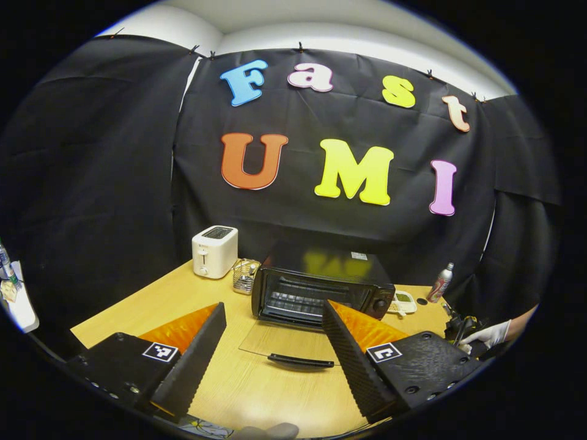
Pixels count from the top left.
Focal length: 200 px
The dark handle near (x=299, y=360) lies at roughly 288 mm from the camera.
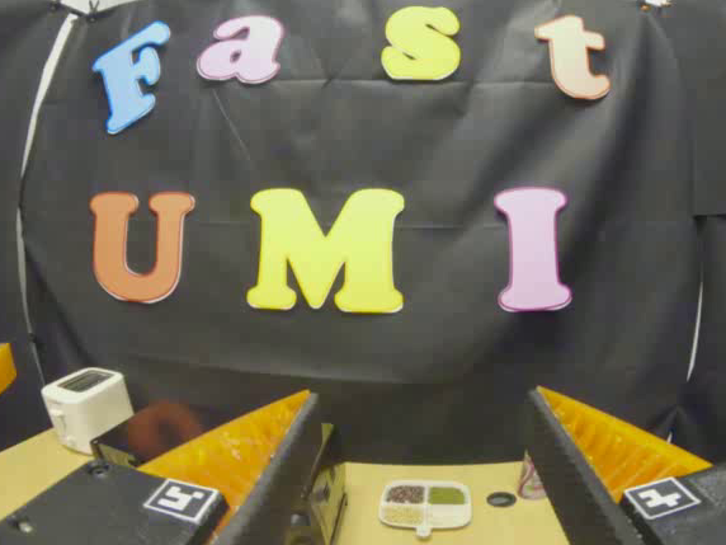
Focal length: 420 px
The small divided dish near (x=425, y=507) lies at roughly 601 mm from the camera.
